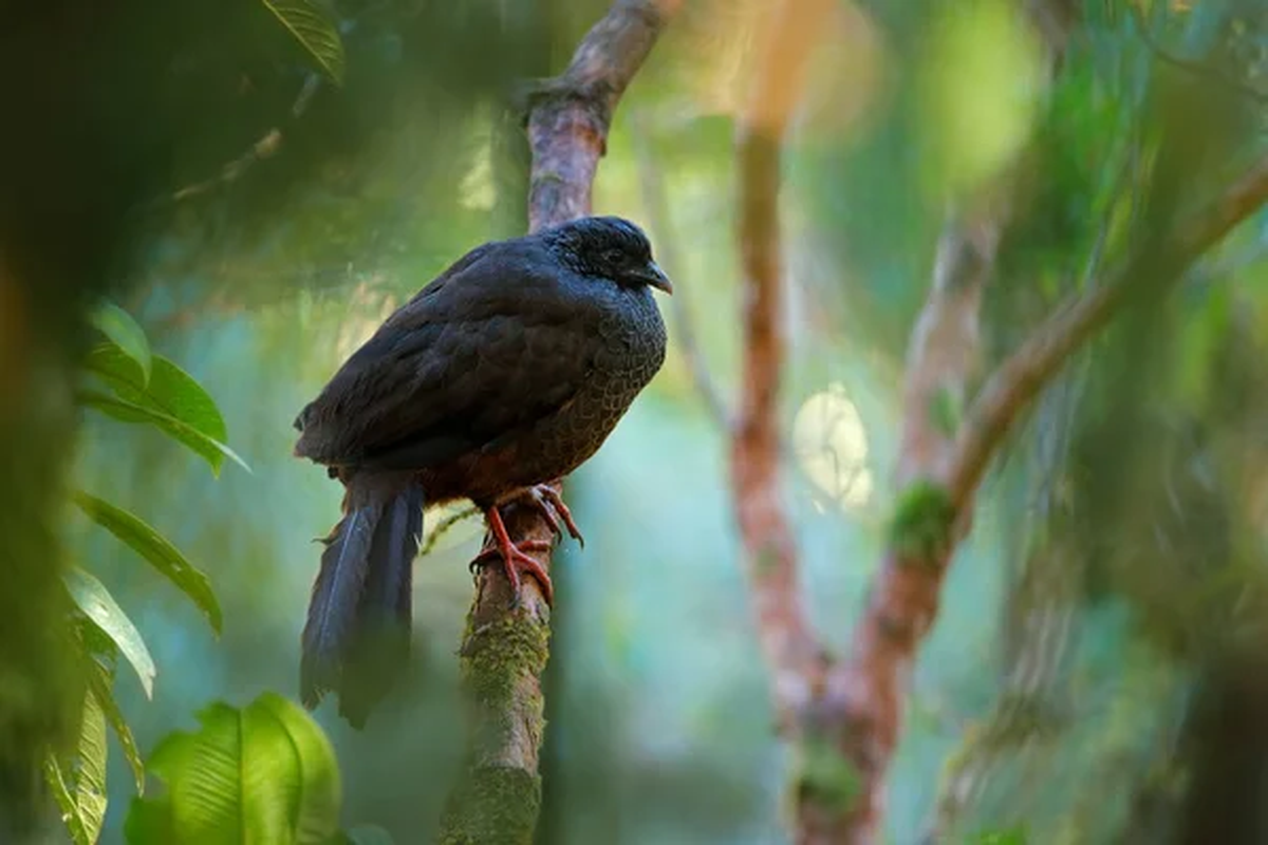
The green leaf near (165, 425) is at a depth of 1.16 metres.
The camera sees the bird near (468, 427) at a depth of 1.47 metres.
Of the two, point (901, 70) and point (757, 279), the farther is point (757, 279).
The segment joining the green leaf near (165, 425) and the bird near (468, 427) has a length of 0.35 metres.
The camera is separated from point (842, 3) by 1.90 metres.
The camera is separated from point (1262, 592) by 1.51 metres.
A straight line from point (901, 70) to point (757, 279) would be 0.41 metres long.
